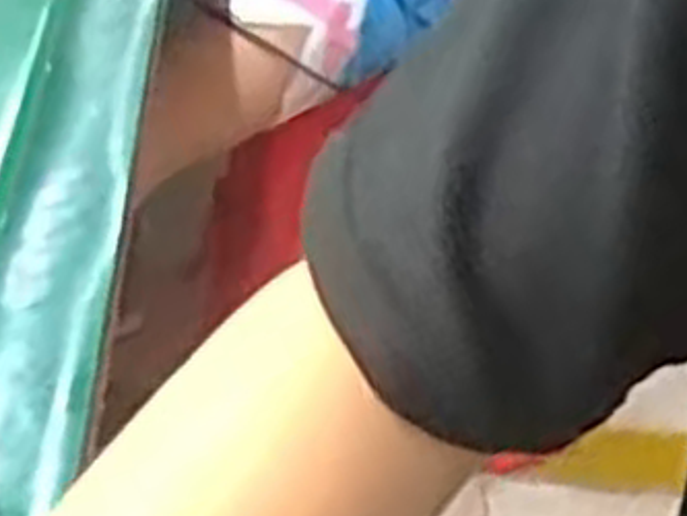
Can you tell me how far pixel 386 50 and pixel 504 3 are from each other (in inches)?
39.91

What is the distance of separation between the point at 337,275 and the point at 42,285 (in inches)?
8.83

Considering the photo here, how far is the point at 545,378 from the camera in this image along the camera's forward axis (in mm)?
378

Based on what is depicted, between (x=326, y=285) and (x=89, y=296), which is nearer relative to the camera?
(x=326, y=285)

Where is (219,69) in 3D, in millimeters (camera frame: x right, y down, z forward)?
(-106, -163, 1279)

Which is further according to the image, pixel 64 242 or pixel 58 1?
pixel 58 1

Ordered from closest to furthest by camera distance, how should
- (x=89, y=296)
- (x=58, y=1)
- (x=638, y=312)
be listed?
(x=638, y=312) → (x=89, y=296) → (x=58, y=1)

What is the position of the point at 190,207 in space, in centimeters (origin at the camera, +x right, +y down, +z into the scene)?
(-16.4, -5.4, 159.7)

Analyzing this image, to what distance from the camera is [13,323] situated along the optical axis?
560 millimetres

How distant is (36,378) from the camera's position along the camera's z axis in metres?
0.528

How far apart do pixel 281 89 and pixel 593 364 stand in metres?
0.936

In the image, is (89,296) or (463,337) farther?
(89,296)

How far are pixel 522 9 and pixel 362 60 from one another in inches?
39.76

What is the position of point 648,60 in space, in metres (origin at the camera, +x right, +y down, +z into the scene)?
(0.062, -0.040, 0.311)

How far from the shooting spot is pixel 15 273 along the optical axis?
59.0cm

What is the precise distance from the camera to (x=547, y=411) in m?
0.389

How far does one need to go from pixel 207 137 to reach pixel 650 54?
3.238 feet

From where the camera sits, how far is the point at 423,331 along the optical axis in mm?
377

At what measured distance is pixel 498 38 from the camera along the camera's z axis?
341mm

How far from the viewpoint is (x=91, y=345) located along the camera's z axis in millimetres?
544

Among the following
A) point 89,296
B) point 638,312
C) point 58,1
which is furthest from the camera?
point 58,1

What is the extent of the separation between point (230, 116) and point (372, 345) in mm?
915

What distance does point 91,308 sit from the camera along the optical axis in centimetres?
56.4
